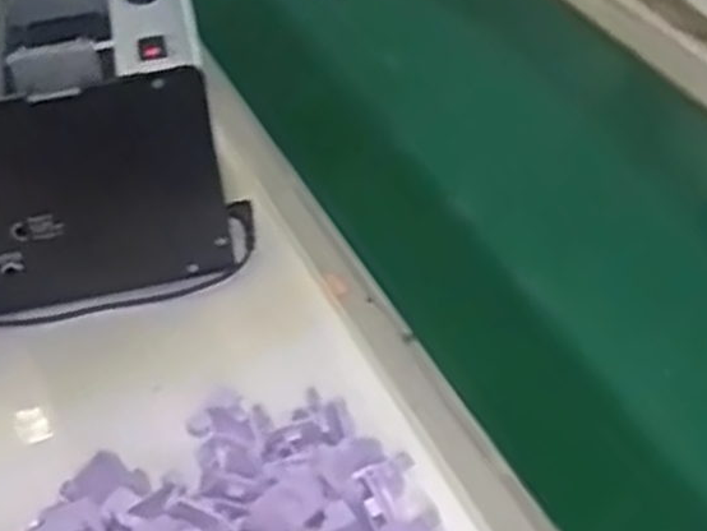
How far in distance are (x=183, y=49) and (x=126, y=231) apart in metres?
0.109

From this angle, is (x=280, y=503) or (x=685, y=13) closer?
(x=280, y=503)

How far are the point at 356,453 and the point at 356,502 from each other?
25 mm

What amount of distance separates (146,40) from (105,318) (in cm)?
16.8

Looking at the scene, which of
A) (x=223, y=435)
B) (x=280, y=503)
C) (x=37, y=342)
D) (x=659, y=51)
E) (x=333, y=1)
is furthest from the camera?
(x=333, y=1)

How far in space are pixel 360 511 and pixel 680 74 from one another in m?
0.465

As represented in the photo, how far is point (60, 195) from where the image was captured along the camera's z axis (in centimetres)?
51.2

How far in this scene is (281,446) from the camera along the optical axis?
486 mm

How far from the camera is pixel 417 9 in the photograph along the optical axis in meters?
0.873

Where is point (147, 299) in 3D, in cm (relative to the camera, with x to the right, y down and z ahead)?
(-11.7, 1.9, 56.9)

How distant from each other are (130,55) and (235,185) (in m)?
0.112

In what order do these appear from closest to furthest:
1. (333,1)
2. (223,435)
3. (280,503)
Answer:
(280,503) → (223,435) → (333,1)

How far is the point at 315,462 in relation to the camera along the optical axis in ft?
1.538

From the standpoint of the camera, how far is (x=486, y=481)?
495mm

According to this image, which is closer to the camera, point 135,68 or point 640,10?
point 135,68

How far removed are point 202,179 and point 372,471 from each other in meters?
0.177

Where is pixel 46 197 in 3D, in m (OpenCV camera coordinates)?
(-0.158, -0.035, 0.510)

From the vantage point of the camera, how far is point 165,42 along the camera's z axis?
49.4cm

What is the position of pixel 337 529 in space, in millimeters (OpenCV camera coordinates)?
(-7, 112, 437)

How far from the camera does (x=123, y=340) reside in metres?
0.587

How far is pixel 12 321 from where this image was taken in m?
0.561

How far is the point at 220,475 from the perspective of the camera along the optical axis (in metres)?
0.472

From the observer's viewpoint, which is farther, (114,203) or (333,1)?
(333,1)
